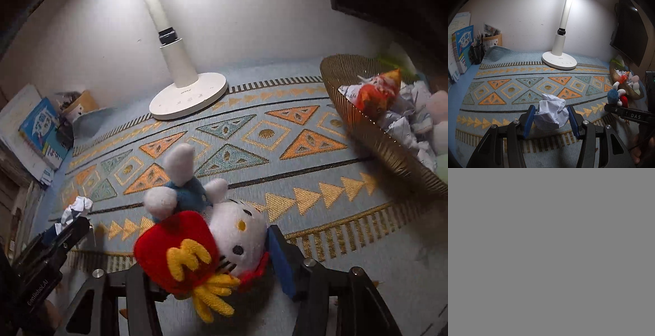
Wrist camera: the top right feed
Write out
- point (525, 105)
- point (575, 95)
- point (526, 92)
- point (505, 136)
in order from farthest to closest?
1. point (575, 95)
2. point (526, 92)
3. point (525, 105)
4. point (505, 136)

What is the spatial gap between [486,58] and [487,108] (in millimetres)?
229

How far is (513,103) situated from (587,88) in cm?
22.2

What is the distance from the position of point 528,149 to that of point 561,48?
36.9cm

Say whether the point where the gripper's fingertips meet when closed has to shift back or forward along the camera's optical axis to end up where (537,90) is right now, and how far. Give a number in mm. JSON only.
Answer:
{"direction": "forward", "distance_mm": 72}

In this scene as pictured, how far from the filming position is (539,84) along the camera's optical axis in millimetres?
220

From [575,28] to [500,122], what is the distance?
485mm

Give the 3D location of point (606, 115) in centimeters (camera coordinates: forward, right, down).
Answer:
(17.0, 15.8, 8.3)

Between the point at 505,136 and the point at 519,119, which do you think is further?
the point at 519,119

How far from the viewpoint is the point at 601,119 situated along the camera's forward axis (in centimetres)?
16.1

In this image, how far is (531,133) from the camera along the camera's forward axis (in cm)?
12.3

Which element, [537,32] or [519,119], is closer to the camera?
[519,119]

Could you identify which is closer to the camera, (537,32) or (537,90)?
(537,90)

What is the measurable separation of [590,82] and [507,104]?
0.28m

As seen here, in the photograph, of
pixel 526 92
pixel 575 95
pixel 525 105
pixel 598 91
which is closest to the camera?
pixel 525 105

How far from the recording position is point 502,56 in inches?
11.41

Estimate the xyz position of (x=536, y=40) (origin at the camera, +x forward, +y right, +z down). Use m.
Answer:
(0.339, -0.071, -0.222)

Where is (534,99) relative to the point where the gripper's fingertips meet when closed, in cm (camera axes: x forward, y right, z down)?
(5.0, -3.6, -0.4)

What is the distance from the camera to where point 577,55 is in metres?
0.44

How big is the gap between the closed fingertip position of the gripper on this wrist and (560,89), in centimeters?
9.7

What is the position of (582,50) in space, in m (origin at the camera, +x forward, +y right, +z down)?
(0.427, 0.197, -0.222)

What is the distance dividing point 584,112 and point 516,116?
15.6 cm

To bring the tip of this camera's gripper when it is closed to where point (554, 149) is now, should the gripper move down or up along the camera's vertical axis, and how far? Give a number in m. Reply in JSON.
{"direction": "down", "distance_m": 0.076}

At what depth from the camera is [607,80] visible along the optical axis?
12.09 inches

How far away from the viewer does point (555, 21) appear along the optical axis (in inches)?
11.23

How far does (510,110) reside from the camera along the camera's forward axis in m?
0.15

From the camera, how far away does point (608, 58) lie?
0.51 m
